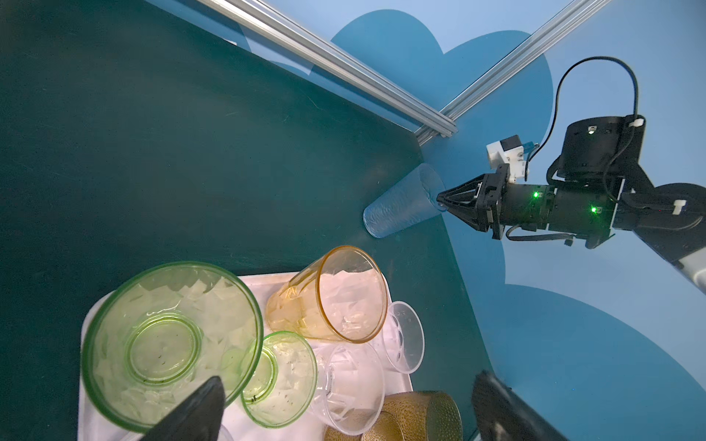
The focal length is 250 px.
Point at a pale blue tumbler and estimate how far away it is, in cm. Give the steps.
Position in the image: (405, 205)
Endpoints: (391, 187), (417, 222)
Size in pixels = sqrt((417 - 391)**2 + (222 - 187)**2) = 44 px
Physical size ~ 7.0 cm
Depth = focal length * physical size / size in pixels = 250 * 7.0 / 44 = 39.8 cm
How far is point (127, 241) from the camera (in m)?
0.237
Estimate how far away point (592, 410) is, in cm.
49.5
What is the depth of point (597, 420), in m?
0.489
